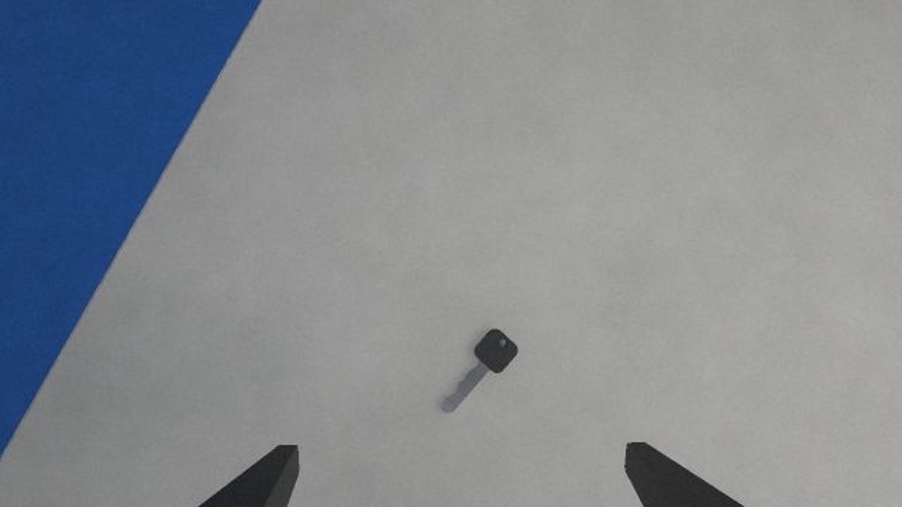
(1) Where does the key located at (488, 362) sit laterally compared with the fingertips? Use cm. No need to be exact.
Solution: 2 centimetres to the right
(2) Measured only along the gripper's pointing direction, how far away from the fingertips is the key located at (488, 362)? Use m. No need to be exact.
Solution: 0.11 metres
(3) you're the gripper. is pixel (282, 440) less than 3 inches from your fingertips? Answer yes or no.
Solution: no
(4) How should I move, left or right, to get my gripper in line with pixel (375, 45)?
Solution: left
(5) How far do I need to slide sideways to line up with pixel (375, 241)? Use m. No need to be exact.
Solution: 0.04 metres to the left
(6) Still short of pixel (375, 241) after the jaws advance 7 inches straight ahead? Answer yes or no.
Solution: no
